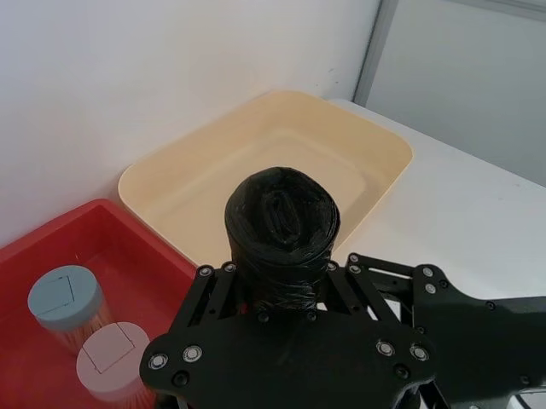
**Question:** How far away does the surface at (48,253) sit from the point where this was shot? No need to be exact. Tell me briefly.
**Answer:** Depth: 34 cm.

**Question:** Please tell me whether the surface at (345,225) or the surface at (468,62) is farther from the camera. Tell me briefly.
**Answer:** The surface at (468,62) is further away.

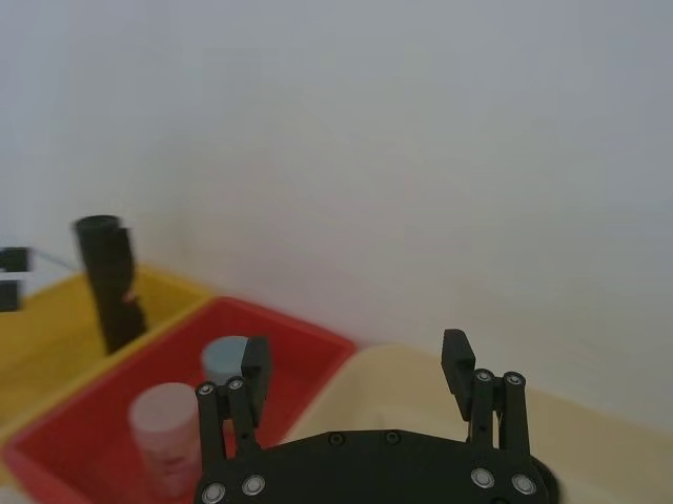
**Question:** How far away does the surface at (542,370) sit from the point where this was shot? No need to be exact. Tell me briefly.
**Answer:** Depth: 35 cm.

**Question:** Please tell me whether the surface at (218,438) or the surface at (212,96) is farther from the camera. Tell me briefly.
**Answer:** The surface at (212,96) is further away.

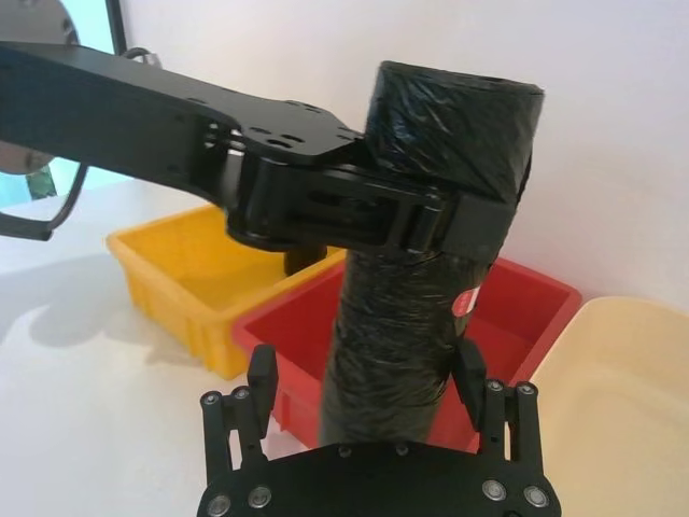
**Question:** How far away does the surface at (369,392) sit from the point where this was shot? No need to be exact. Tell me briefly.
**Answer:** Depth: 14 cm.

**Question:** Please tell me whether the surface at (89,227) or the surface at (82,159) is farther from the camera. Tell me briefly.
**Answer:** The surface at (89,227) is further away.

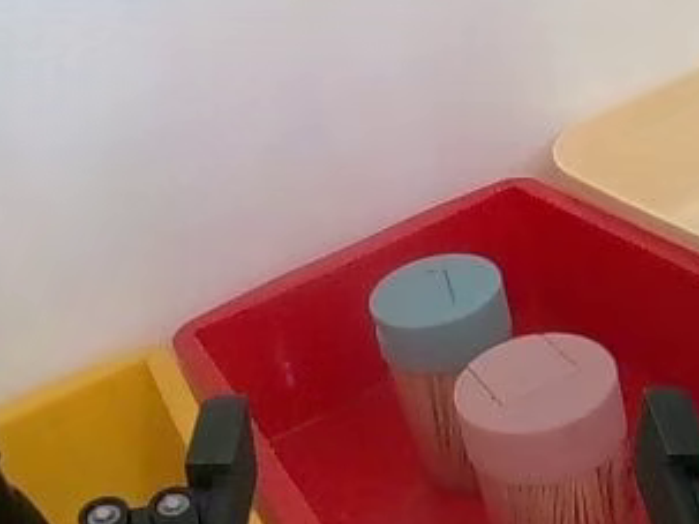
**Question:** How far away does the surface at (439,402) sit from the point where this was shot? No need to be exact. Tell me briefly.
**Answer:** Depth: 34 cm.

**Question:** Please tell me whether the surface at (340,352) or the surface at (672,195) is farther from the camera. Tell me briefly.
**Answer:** The surface at (672,195) is further away.

